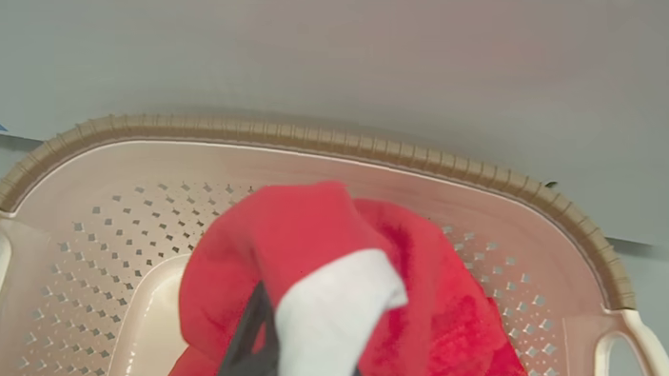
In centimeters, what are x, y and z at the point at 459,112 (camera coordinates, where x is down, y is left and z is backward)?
(-3.6, -6.0, -23.6)

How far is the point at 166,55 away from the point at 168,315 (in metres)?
0.183

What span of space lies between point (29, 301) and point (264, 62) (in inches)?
6.65

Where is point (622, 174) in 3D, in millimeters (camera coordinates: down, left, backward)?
(-7, -164, -276)

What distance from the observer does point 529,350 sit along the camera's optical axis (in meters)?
0.240

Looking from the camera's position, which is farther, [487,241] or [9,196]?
[487,241]

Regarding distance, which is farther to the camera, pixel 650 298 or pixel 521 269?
pixel 650 298

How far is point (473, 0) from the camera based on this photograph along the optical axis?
0.168 meters

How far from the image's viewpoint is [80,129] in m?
0.205

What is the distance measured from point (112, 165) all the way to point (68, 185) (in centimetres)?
2.3

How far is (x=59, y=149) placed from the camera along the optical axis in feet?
0.666

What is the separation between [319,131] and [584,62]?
0.361 feet

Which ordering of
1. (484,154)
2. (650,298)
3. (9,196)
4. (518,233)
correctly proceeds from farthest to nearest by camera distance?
(650,298)
(484,154)
(518,233)
(9,196)

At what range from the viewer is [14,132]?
1.049 feet

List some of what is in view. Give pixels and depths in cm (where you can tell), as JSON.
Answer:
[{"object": "red clothes", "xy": [279, 233]}, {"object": "white washing machine", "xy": [355, 26], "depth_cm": 18.6}, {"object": "cream basket", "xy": [307, 140], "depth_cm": 21.8}]

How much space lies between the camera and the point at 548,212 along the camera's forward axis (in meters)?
0.214

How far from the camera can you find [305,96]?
0.236m

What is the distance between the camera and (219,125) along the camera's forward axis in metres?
0.214
